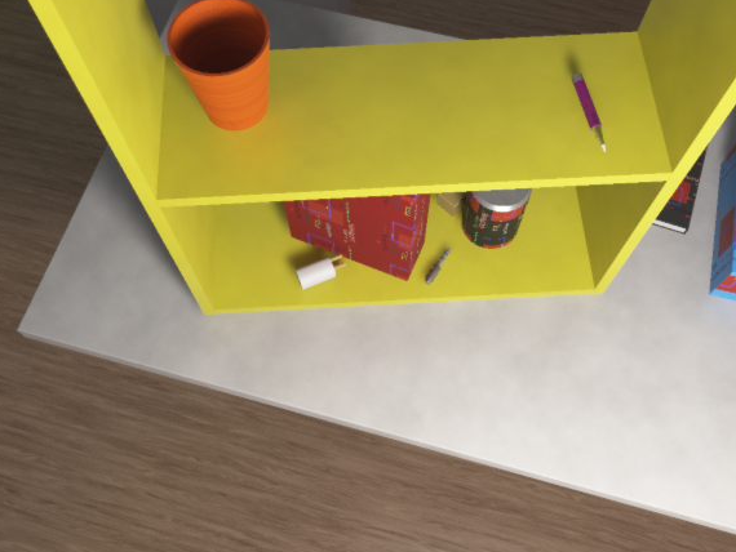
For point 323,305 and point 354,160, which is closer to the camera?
point 354,160

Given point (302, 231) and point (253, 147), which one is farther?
point (302, 231)

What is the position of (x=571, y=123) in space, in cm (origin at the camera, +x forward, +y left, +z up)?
(75.3, -19.6, 14.7)

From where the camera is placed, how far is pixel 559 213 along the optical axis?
1032 millimetres

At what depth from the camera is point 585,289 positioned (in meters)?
0.988

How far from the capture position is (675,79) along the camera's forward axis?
0.711 meters

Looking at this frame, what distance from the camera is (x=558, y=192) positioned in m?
1.045

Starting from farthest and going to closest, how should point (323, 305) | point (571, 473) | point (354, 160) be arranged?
point (323, 305)
point (571, 473)
point (354, 160)

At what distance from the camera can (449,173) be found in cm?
73.2

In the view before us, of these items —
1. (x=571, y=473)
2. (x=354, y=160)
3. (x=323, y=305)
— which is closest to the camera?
(x=354, y=160)

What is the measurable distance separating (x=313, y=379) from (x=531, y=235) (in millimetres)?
338

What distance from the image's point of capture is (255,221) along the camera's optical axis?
1.031 meters

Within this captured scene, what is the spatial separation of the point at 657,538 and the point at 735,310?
0.948 meters

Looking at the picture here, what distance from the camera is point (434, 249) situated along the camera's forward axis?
1012 millimetres

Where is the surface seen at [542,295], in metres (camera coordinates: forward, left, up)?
(0.999, -0.223, -0.026)

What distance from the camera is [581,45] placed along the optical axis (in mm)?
791

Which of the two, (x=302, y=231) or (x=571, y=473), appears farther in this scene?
(x=302, y=231)

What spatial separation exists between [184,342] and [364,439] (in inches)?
36.98

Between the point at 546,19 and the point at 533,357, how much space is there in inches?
65.25

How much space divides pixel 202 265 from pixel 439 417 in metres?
0.336

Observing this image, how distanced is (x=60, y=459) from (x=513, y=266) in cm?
130.2

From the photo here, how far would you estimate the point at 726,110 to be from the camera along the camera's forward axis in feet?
2.100

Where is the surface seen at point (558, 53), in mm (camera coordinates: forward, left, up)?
(787, -192, 224)
